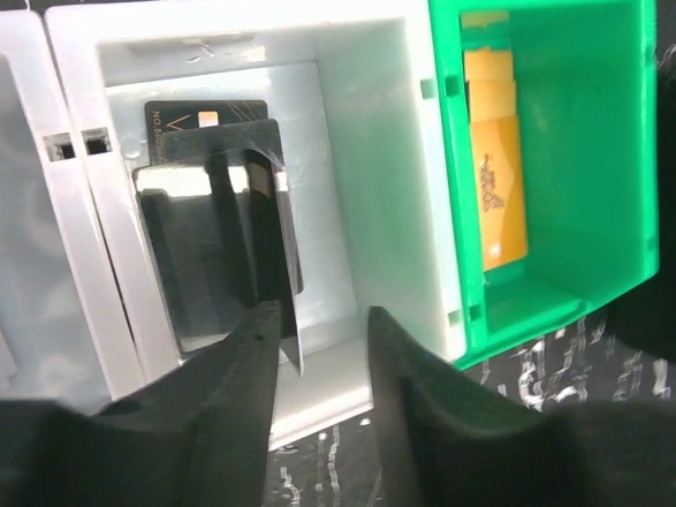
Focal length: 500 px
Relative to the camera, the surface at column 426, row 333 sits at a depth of twenty-one centimetres.
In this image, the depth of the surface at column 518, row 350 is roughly thirty-three centimetres.
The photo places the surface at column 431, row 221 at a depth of nineteen centimetres.
